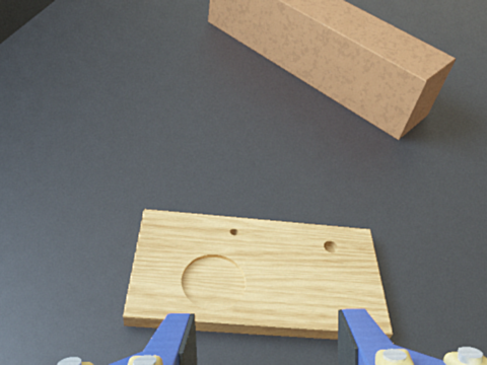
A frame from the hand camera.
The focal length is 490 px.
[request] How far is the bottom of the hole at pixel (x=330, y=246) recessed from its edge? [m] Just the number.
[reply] 0.006
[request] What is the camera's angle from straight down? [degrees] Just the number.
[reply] 44
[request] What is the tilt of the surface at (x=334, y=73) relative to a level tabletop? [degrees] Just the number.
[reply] 90
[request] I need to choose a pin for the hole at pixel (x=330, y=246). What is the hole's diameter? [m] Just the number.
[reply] 0.009
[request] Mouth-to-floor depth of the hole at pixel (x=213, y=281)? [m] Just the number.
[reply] 0.003
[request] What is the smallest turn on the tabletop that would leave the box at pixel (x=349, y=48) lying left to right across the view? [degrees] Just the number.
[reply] 43
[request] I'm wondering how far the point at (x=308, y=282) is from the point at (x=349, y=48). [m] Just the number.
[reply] 0.201
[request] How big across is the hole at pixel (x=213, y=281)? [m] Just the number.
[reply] 0.036
